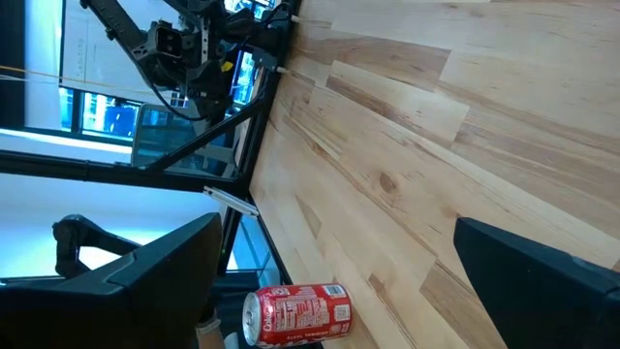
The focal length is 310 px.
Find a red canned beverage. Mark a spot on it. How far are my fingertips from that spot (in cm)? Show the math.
Where the fingertips would meet: at (345, 228), depth ≈ 10.9 cm
Red canned beverage: at (295, 315), depth ≈ 34.7 cm
Forward = object depth - fingertip depth = 34.7 - 10.9 = 23.8 cm
Right of the fingertips ≈ -3.1 cm
Down from the fingertips ≈ 13.7 cm
Total distance = sqrt(forward^2 + right^2 + down^2) = sqrt(23.8^2 + (-3.1)^2 + 13.7^2) = 27.6 cm
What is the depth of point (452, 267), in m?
0.278
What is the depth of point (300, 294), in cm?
36.6
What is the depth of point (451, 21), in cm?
31.2
